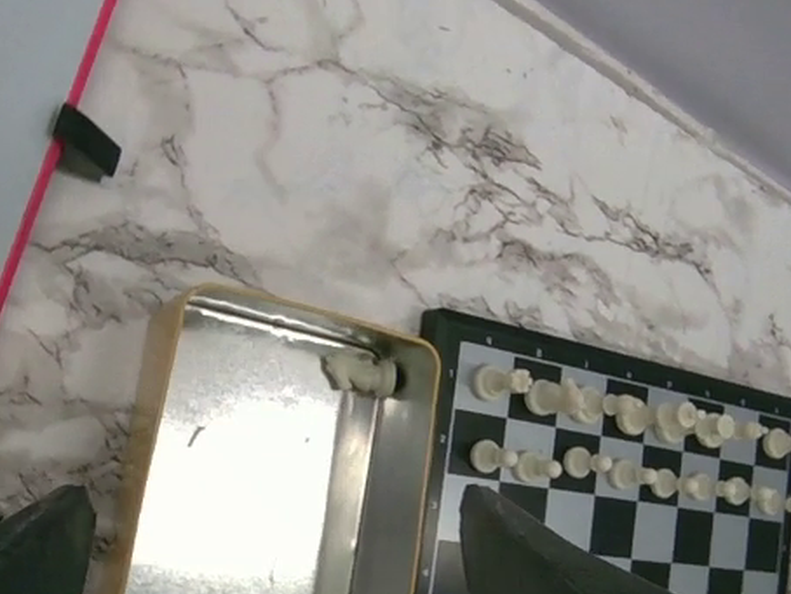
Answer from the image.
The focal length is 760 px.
Left or right: where is the white pawn near (490, 457) relative to the jaws? Answer: From what I can see, right.
How far would the fingers have to move in a straight line to touch the metal tray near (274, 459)? Answer: Looks like 193 mm.
The gripper must shift which way to line up with the chessboard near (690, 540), left or right? Answer: Right!
How far should I advance the hand so its fingertips are level with the white pawn near (490, 457)? Answer: 134 mm.
how far forward must the claw go to be level with the chessboard Answer: Close to 135 mm.
